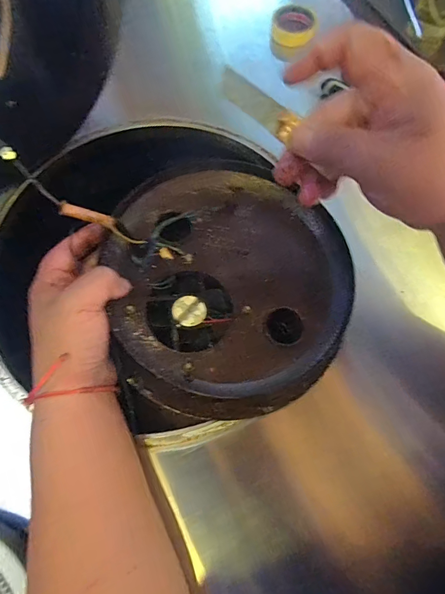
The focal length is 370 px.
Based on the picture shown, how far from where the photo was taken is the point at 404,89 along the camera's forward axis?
196mm

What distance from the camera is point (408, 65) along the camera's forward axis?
195 millimetres

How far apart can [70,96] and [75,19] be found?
74 mm

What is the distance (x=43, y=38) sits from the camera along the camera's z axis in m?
0.39

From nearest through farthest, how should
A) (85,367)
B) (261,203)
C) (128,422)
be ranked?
1. (85,367)
2. (128,422)
3. (261,203)

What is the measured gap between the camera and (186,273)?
0.33 metres

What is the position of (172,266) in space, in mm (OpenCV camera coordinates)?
(-45, -28, 332)

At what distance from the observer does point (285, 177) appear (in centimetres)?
24.8

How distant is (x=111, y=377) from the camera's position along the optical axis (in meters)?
0.31

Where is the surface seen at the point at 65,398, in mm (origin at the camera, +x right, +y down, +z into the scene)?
(-118, 76, 275)

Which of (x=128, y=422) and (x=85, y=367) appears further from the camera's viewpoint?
(x=128, y=422)

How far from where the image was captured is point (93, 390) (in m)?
0.29

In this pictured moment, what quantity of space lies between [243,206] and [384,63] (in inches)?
6.86

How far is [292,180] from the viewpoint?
9.78 inches

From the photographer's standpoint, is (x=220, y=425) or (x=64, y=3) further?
(x=64, y=3)

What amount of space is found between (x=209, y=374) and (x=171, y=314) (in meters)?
0.06

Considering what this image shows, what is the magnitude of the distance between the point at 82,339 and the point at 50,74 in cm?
32.0

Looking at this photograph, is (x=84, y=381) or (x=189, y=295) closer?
(x=84, y=381)

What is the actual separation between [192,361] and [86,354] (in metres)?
0.08

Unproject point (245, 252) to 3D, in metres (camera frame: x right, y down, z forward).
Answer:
(0.022, -0.042, 0.345)

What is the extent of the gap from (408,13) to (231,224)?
1.332ft

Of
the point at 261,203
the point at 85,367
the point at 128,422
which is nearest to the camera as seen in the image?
the point at 85,367

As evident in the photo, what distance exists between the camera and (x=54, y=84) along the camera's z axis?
412mm
